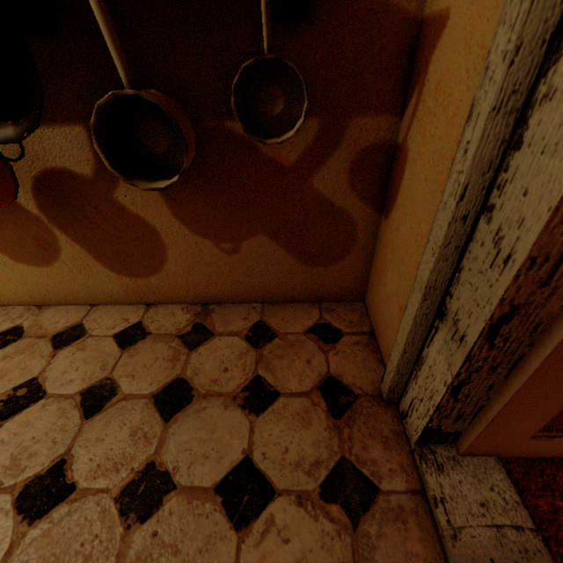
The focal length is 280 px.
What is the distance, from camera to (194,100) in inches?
34.3

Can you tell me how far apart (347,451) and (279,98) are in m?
1.00

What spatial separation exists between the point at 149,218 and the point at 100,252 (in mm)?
307

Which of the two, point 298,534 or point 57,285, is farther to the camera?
point 57,285

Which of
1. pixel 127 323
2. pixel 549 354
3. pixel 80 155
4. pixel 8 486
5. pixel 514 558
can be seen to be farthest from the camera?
pixel 127 323

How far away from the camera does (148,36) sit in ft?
2.56

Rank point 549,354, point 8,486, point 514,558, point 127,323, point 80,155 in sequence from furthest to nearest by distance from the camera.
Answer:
point 127,323, point 80,155, point 8,486, point 514,558, point 549,354

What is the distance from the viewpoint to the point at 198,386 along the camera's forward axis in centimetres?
103

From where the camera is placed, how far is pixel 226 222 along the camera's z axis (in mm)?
1120

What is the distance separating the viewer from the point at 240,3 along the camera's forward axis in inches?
29.0

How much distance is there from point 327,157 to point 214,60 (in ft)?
1.44

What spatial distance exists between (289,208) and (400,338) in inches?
23.9

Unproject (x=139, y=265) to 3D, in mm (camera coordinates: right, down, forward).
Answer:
(-633, -73, 1255)

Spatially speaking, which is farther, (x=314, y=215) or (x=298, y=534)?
(x=314, y=215)

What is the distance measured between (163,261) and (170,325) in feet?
0.95

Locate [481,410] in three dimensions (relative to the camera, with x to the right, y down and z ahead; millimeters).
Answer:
(498, 321, 700)

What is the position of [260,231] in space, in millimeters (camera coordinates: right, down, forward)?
(-84, -202, 1145)

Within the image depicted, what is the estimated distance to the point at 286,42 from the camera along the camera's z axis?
784 mm

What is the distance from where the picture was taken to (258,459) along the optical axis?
0.83m

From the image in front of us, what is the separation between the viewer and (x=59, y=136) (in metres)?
0.94

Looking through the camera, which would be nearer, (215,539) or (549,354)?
(549,354)

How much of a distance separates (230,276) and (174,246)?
0.89ft

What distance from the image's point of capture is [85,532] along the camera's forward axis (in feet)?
2.34
